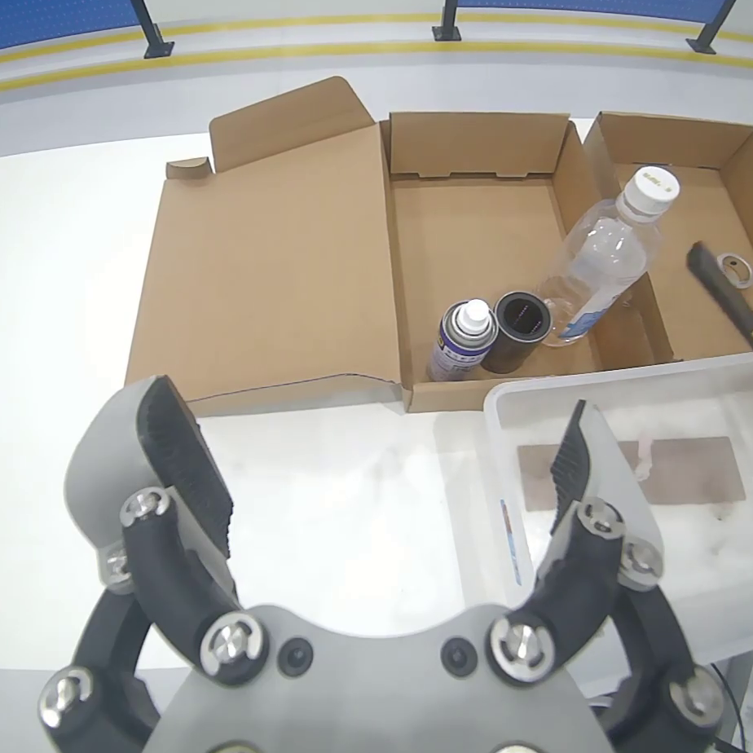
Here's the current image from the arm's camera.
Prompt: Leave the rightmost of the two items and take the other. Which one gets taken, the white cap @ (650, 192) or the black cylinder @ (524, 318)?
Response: The black cylinder

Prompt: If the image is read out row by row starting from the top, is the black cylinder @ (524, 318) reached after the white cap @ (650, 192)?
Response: Yes

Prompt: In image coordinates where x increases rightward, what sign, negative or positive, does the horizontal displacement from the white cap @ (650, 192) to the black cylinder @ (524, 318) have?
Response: Negative

